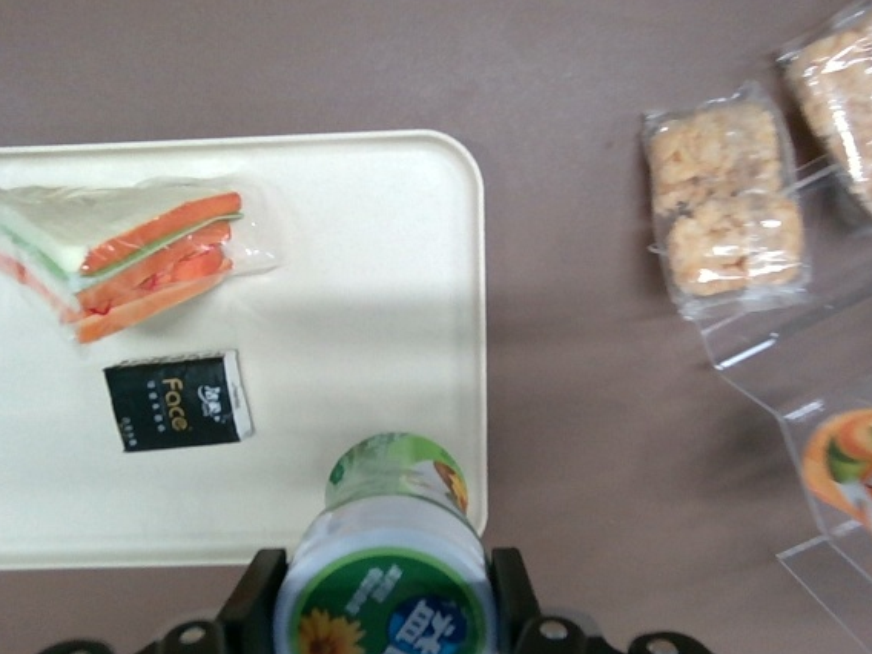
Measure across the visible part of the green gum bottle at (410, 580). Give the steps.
Actual span ≈ 4.9 cm
Endpoints: (274, 610), (485, 564)
Apparent span = √((485 - 274)² + (610 - 564)²) = 216 px
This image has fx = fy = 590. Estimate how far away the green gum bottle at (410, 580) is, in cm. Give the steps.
Distance from the camera = focal length × actual span / apparent span = 590 × 4.9 / 216 = 13.4 cm
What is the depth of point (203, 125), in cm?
33.3
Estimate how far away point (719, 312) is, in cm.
30.2
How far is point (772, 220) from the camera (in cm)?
29.0
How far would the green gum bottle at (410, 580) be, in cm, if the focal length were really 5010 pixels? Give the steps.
Distance from the camera = focal length × actual span / apparent span = 5010 × 4.9 / 216 = 113.7 cm
